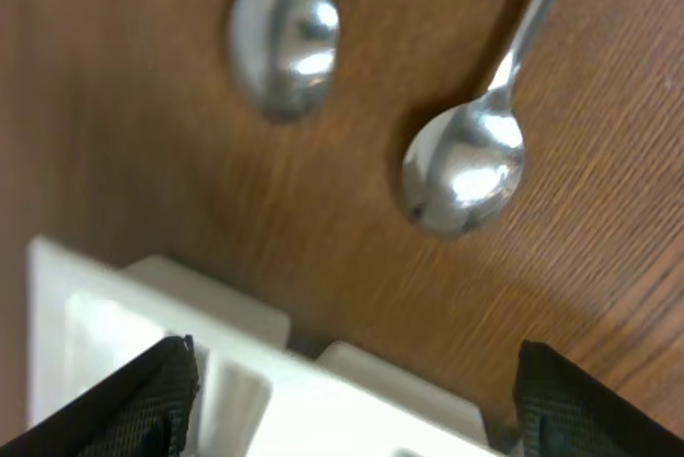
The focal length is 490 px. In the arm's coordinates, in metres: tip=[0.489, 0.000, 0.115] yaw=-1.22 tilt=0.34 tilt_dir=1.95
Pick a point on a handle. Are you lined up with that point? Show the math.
Handle: at (513, 59)
Spot straight below the gripper: (446, 161)
Offset right in the picture ≈ 0.019 m
Offset up in the picture ≈ 0.039 m
Picture right, in the arm's axes = (cos(yaw), sin(yaw)) = (cos(-1.22), sin(-1.22)) = (0.344, -0.939)
Picture up, in the arm's axes = (-sin(yaw), cos(yaw)) = (0.939, 0.344)
Move = offset right * picture right + offset up * picture up = 0.019 * (0.344, -0.939) + 0.039 * (0.939, 0.344) = (0.043, -0.004) m
Goal = tip + move = (0.489, 0.000) + (0.043, -0.004) = (0.532, -0.004) m
Distance to move = sqrt(0.043^2 + (-0.004)^2) = 0.043 m
Lined up (within 0.02 m)? 0.043 >= 0.02, so no
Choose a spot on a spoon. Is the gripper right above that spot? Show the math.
Spoon: at (285, 21)
Spot straight below the gripper: (446, 161)
Offset right in the picture ≈ -0.062 m
Offset up in the picture ≈ 0.048 m
Picture right, in the arm's axes = (cos(yaw), sin(yaw)) = (cos(-1.22), sin(-1.22)) = (0.344, -0.939)
Picture up, in the arm's axes = (-sin(yaw), cos(yaw)) = (0.939, 0.344)
Move = offset right * picture right + offset up * picture up = -0.062 * (0.344, -0.939) + 0.048 * (0.939, 0.344) = (0.024, 0.075) m
Goal = tip + move = (0.489, 0.000) + (0.024, 0.075) = (0.513, 0.075) m
Distance to move = sqrt(0.024^2 + 0.075^2) = 0.079 m
Lined up (within 0.02 m)? 0.079 >= 0.02, so no
